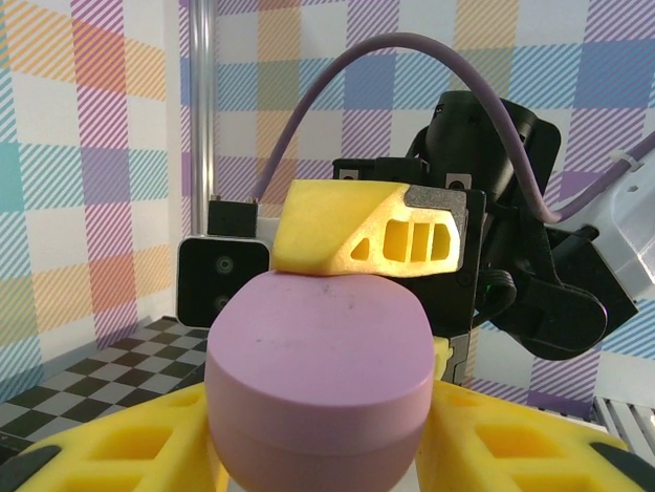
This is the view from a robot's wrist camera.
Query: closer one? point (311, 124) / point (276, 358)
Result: Point (276, 358).
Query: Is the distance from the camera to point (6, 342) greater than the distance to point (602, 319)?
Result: Yes.
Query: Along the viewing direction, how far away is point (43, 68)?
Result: 54.0 cm.
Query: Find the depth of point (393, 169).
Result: 16.7 cm.
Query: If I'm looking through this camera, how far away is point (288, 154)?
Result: 77.8 cm.
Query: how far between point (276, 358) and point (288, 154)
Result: 74.0 cm.
